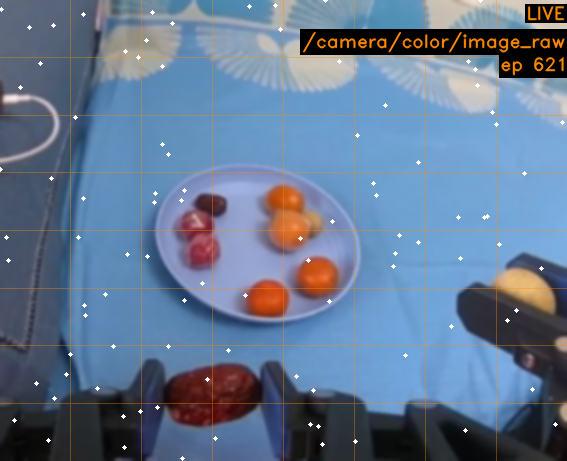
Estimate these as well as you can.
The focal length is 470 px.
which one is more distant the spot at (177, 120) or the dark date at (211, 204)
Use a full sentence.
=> For the spot at (177, 120) versus the dark date at (211, 204), the deeper object is the spot at (177, 120).
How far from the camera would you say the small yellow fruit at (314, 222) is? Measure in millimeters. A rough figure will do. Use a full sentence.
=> The distance from the camera to the small yellow fruit at (314, 222) is 483 mm.
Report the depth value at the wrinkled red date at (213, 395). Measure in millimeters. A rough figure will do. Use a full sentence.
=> The camera is separated from the wrinkled red date at (213, 395) by 127 mm.
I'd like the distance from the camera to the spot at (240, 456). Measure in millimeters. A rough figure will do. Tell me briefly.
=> The spot at (240, 456) sits 331 mm from the camera.
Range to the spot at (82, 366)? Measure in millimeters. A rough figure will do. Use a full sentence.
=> Looking through the camera, the spot at (82, 366) is about 330 mm away.
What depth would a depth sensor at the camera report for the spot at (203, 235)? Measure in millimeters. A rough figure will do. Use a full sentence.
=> The spot at (203, 235) has a depth from the camera of 429 mm.
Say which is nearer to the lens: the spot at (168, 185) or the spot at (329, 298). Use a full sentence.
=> Comparing the spot at (168, 185) and the spot at (329, 298), the smaller distance from the camera belongs to the spot at (329, 298).
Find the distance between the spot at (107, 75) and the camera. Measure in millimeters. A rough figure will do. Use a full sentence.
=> The spot at (107, 75) appears at a camera distance of 640 mm.
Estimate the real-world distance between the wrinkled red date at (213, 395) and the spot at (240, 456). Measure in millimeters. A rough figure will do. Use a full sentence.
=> distance from the wrinkled red date at (213, 395) to the spot at (240, 456) is roughly 240 mm
